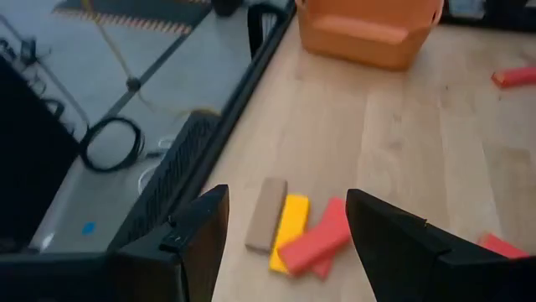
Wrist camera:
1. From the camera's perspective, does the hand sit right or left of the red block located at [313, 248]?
Left.
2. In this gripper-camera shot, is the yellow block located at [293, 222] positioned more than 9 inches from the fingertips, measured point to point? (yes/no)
No.
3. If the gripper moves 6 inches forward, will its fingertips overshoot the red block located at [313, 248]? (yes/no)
Yes.
